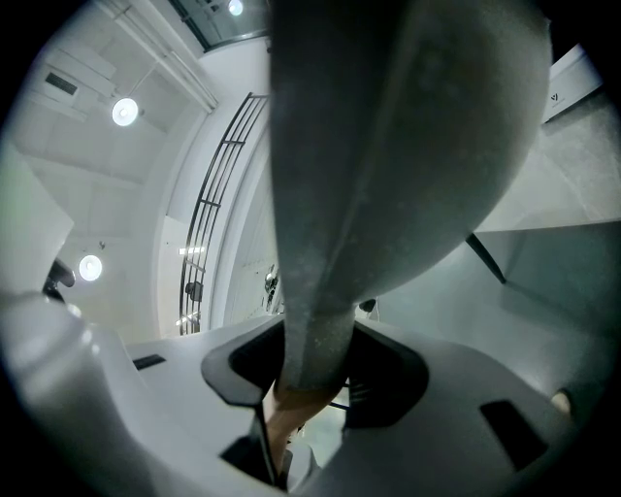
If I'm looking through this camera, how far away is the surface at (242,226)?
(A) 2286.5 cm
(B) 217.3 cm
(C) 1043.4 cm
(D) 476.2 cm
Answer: B
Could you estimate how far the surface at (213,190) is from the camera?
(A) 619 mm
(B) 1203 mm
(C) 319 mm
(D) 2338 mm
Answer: D
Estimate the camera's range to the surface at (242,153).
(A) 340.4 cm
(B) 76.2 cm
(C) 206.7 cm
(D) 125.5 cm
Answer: C
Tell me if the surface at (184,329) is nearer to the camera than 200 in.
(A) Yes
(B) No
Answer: A
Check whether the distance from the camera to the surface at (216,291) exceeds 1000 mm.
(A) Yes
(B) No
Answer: A
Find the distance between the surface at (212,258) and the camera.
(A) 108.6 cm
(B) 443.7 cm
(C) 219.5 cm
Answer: C
